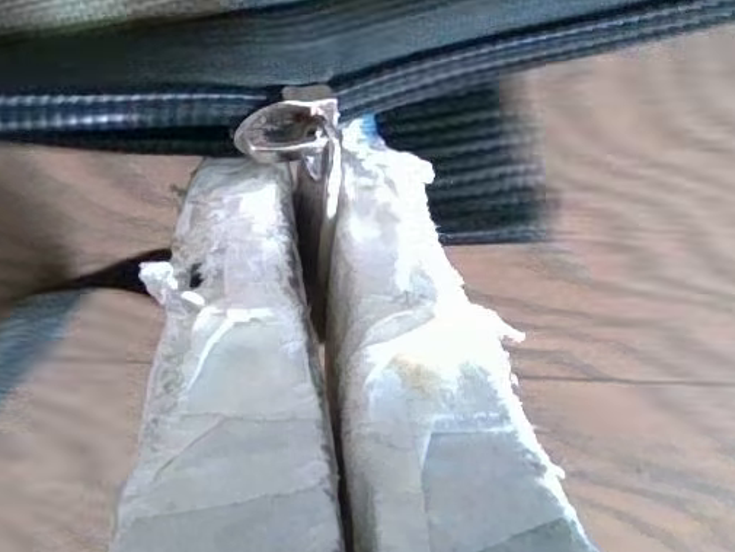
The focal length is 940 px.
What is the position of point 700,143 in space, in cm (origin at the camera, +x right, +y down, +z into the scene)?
(9.5, -3.9, 29.0)

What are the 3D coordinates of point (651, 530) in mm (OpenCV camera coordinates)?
(90, 82, 330)

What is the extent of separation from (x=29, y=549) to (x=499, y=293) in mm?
192

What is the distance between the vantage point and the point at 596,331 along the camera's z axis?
30.8 centimetres

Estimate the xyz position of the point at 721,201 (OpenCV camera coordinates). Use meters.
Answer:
(0.102, -0.022, 0.295)

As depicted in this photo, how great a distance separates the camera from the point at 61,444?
323 millimetres

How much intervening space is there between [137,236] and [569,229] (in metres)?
0.134

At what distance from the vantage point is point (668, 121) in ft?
0.944

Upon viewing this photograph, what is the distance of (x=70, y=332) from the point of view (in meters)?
0.309

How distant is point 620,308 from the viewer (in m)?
0.306

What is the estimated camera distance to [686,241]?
299mm

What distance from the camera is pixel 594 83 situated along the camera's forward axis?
0.932 ft

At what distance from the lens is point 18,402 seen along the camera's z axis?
1.042ft

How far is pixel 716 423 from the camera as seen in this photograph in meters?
0.318
